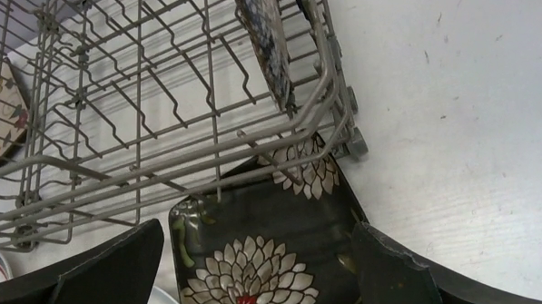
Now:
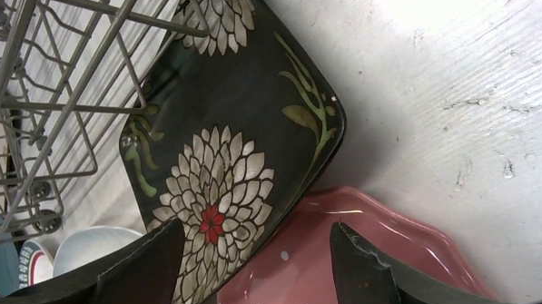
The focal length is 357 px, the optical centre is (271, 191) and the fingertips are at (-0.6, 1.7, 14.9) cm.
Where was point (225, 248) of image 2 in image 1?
out of view
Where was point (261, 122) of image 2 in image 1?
[315, 255]
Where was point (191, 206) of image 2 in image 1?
[227, 289]
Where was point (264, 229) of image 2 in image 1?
out of view
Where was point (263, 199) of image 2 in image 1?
out of view
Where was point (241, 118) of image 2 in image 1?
[299, 244]
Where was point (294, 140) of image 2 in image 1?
[342, 279]
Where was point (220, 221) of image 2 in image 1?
out of view
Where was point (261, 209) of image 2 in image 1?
out of view
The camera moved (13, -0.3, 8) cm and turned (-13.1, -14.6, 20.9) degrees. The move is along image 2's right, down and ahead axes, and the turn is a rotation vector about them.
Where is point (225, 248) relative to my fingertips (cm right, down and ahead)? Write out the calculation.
Match in image 1: out of view, so can't triangulate
Depth by eye ≈ 24.0 cm
Right of the camera = (x − centre x) × depth ÷ focal length = (225 − 271) × 24.0 ÷ 357 = -3.1 cm
Down from the camera = (y − centre y) × depth ÷ focal length = (248 − 191) × 24.0 ÷ 357 = 3.8 cm
Offset = (right, down, depth) − fingertips = (-3.1, 3.8, 24.0) − (-0.6, 1.7, 14.9) = (-2.5, 2.1, 9.1) cm
If I closed now, would that point be between the fingertips? no
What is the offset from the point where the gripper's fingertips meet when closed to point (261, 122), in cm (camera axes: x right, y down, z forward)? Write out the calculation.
Match in image 1: (315, 255)
Lens distortion: small
Without the rotation = (315, 255) rotated by (13.1, 14.6, -20.9) degrees = (417, 137)
Disparity in x = 417 − 261 = 156 px
Pixels from centre = 417 − 271 = 146 px
Depth = (focal length × move right − pixels from centre × move ahead) ÷ disparity = (357 × 13 − 146 × 8) ÷ 156 = (4641 − 1168) ÷ 156 = 3473 ÷ 156 = 22.3 cm
Right of the camera = (x − centre x) × depth ÷ focal length = (261 − 271) × 22.3 ÷ 357 = -0.6 cm
Down from the camera = (y − centre y) × depth ÷ focal length = (122 − 191) × 22.3 ÷ 357 = -4.3 cm
Offset = (right, down, depth) − fingertips = (-0.6, -4.3, 22.3) − (-0.6, 1.7, 14.9) = (0.0, -6.0, 7.4) cm
If I closed now, would that point be between the fingertips? no
